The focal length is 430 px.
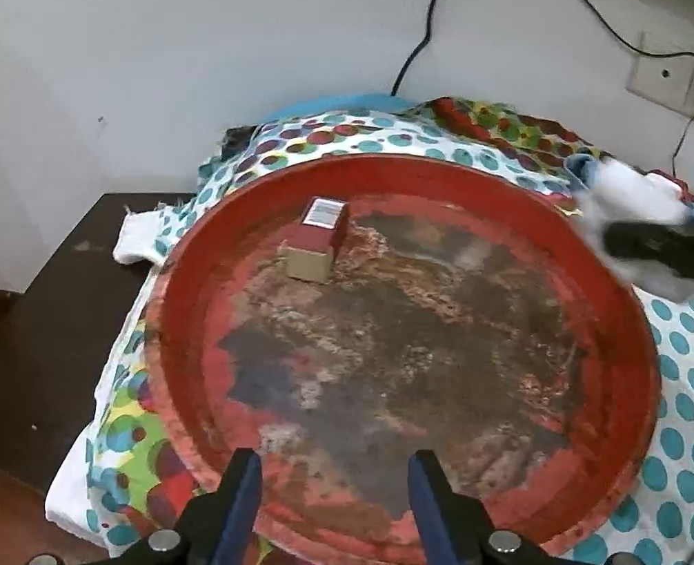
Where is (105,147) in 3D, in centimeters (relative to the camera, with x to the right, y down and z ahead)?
(-40.1, -24.3, 61.0)

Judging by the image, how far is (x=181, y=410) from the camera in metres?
0.192

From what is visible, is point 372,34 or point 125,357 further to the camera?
point 372,34

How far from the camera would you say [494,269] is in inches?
12.61

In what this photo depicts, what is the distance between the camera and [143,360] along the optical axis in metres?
0.252

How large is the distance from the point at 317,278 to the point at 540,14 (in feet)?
1.333

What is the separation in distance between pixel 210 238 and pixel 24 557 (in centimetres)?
94.2

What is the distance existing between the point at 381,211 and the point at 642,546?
324 mm

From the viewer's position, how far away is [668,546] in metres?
0.163

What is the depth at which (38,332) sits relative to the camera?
1.463 ft

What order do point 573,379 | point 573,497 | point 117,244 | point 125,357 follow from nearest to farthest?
point 573,497
point 573,379
point 125,357
point 117,244

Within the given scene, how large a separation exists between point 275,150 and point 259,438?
0.963ft

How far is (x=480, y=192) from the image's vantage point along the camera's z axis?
360mm

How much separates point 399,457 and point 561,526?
9.5 centimetres

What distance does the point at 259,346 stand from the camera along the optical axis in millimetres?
261

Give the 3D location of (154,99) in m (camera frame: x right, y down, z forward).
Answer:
(-0.279, -0.281, 0.541)

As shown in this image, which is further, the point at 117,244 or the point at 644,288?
the point at 117,244

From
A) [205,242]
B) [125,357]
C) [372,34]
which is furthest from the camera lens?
[372,34]

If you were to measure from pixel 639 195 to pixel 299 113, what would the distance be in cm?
39.4

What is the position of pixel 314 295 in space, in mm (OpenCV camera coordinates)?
(-23, 9, 293)

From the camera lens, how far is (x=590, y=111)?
1.459 feet

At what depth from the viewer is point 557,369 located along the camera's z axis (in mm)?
255

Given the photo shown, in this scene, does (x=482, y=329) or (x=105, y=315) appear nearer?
(x=482, y=329)
